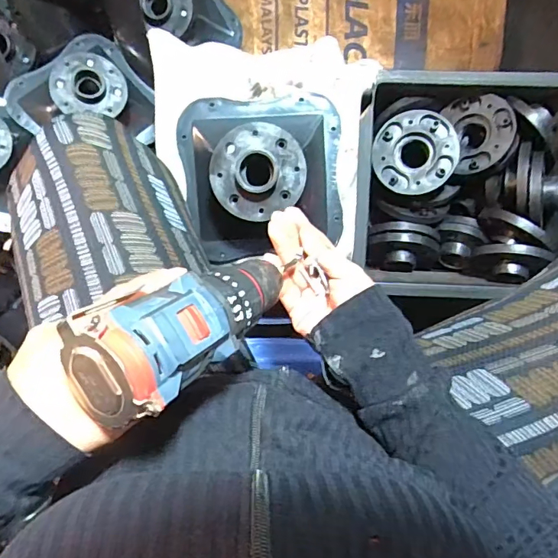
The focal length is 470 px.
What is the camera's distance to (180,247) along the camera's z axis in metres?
0.473

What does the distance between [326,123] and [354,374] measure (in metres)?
0.304

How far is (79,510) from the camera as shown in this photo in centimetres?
24.7

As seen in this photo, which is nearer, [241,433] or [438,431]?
[241,433]

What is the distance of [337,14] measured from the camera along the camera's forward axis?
75.2cm

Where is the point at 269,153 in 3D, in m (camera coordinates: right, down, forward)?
(-0.009, -0.124, 0.457)

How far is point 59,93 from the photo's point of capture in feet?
2.030

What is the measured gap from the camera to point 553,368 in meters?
0.392

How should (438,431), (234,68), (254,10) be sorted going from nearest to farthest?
(438,431) → (234,68) → (254,10)

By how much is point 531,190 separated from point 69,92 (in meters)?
0.590

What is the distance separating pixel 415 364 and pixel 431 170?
0.927ft

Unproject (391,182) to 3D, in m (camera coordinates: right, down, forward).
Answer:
(0.134, -0.115, 0.554)

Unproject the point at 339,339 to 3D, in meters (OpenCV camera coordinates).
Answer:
(0.047, 0.047, 0.363)

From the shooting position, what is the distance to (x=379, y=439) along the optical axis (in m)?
0.360

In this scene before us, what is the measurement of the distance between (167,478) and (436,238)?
0.438 m

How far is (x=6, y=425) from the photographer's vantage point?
9.72 inches

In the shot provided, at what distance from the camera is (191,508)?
20.9 cm

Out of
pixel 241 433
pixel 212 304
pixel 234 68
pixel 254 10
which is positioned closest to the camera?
pixel 212 304

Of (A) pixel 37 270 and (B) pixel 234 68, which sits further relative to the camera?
(B) pixel 234 68

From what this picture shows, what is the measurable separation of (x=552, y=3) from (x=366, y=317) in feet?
2.142

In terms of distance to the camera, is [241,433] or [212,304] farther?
[241,433]

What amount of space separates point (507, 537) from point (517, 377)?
0.134 meters

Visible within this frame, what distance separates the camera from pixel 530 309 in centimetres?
42.9
